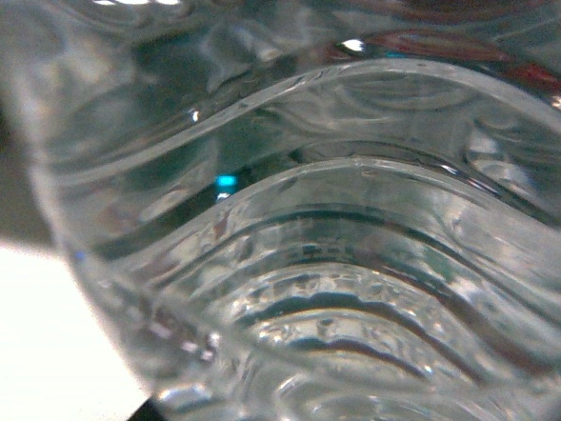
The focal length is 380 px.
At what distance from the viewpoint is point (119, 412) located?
0.575 feet

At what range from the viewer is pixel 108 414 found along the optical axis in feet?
0.57

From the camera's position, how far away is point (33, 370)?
193 mm

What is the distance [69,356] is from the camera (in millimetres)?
195

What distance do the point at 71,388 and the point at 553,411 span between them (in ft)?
0.64

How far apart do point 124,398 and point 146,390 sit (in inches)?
0.45

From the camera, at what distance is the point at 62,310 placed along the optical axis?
214 millimetres

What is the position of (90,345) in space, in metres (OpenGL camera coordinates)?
(-0.098, -0.069, -0.199)

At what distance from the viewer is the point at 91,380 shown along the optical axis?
18.6 cm

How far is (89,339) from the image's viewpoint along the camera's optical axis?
0.659 ft

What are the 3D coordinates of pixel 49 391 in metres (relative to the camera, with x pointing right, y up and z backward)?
(-0.110, -0.087, -0.185)

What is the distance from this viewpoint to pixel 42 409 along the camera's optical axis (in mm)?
180

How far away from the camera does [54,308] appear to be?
0.708ft

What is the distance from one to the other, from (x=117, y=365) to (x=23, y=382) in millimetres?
45

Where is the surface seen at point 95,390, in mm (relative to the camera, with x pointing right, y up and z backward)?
(-87, -86, -183)
